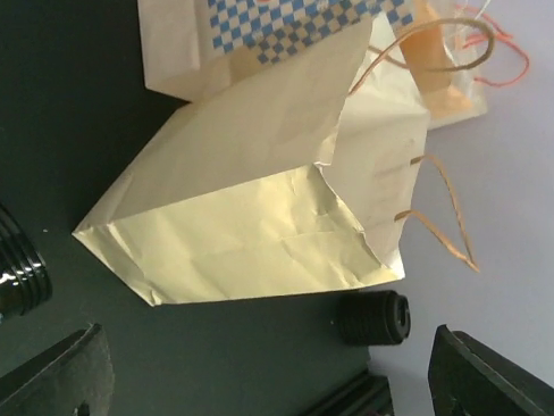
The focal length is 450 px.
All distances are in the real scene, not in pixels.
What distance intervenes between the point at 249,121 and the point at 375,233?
0.130 metres

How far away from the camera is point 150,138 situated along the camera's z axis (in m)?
0.498

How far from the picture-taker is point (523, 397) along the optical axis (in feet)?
0.209

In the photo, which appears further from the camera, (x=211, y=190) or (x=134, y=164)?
(x=134, y=164)

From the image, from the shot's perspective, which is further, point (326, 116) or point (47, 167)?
point (47, 167)

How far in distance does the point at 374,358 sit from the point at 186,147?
26.01 inches

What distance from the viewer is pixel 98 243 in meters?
0.402

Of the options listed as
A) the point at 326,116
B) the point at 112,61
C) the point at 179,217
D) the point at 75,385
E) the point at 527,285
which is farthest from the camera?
the point at 527,285

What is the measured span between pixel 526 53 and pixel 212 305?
63.6cm

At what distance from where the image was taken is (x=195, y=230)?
33.6 centimetres

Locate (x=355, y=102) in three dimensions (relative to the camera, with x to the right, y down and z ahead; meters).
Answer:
(0.076, -0.102, 0.430)

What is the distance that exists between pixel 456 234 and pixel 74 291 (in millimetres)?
633

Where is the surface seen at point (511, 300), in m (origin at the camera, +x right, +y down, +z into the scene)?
(0.384, 0.151, 0.737)

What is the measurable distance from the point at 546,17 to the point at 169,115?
0.618m

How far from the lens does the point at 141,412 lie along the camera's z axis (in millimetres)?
428

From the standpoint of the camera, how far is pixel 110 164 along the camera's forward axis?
1.475 ft

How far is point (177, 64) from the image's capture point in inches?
19.07

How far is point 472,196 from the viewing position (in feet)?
2.534

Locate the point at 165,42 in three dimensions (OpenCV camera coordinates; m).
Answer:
(-0.126, -0.186, 0.494)

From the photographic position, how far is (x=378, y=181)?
0.402 meters

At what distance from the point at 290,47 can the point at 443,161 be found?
451 mm

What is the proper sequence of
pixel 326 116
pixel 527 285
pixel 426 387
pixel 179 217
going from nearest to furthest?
pixel 326 116 → pixel 179 217 → pixel 527 285 → pixel 426 387

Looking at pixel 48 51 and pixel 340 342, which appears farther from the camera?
pixel 340 342
